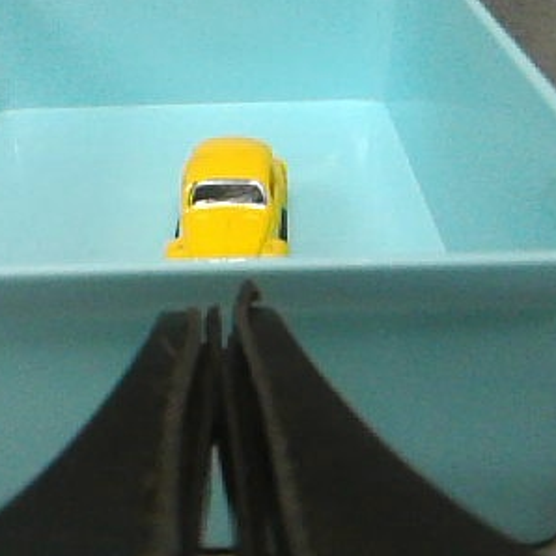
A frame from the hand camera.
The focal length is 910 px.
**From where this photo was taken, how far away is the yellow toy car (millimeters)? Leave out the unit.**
353

